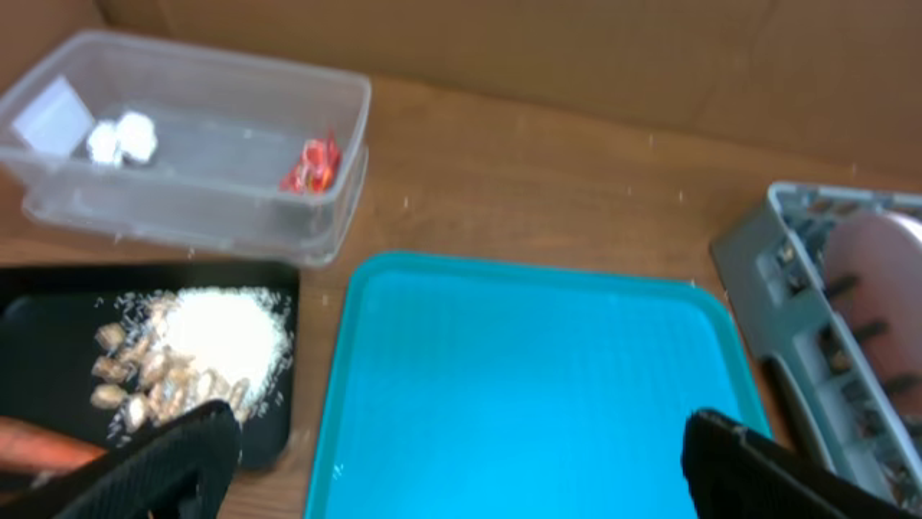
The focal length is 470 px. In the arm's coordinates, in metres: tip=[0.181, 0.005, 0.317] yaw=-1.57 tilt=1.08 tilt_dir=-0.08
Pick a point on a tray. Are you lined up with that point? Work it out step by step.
Tray: at (523, 376)
Spot straight below the gripper: below the image
Offset right in the image ~ 0.112 m
Offset up in the image ~ 0.145 m
Image right, in the arm's axes = (cos(yaw), sin(yaw)) = (cos(-1.57), sin(-1.57)) = (0.001, -1.000)
Image up, in the arm's axes = (-sin(yaw), cos(yaw)) = (1.000, 0.001)
Move = offset right * image right + offset up * image up = 0.112 * (0.001, -1.000) + 0.145 * (1.000, 0.001) = (0.145, -0.112) m
Goal = tip + move = (0.181, 0.005) + (0.145, -0.112) = (0.326, -0.107) m
Length of the move = sqrt(0.145**2 + (-0.112)**2) = 0.183 m
Lined up (within 0.02 m)? 0.183 >= 0.02, so no
